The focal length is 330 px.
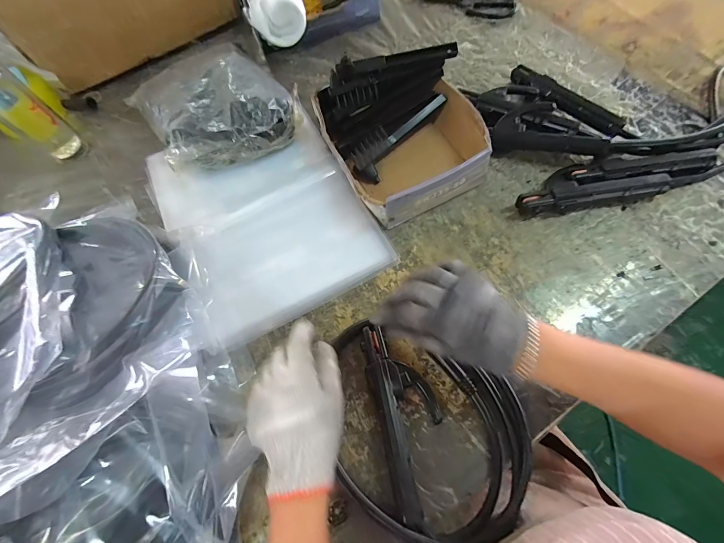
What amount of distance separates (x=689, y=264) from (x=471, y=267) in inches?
10.58

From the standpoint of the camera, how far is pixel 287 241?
1.622 ft

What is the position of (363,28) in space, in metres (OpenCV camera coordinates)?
(0.003, -0.493, 0.678)

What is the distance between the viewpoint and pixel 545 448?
1.425ft

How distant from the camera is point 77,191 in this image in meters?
0.56

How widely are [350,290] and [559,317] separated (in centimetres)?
26.6

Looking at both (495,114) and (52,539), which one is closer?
(52,539)

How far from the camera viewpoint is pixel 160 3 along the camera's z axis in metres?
0.62

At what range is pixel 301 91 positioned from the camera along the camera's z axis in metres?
0.62

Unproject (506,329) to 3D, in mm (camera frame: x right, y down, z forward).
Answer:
(126, 51, 291)

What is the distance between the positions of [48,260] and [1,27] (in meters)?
0.47

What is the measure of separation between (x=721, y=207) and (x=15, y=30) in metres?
1.11

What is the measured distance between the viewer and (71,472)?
0.34m

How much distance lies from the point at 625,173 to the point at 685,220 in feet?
0.32

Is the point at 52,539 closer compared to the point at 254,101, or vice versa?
the point at 52,539

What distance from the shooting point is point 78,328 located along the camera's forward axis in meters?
0.38

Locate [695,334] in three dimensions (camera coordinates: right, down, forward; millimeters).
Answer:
(1184, 224, 1189)

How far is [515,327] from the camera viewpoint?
11.60 inches

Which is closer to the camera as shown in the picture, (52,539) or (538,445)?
(52,539)

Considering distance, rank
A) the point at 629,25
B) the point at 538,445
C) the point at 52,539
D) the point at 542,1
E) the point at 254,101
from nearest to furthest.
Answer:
the point at 52,539
the point at 538,445
the point at 254,101
the point at 629,25
the point at 542,1

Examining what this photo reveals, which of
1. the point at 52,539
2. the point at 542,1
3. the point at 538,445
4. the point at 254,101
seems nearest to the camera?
the point at 52,539

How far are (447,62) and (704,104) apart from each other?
0.42m

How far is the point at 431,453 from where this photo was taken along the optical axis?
37.1cm
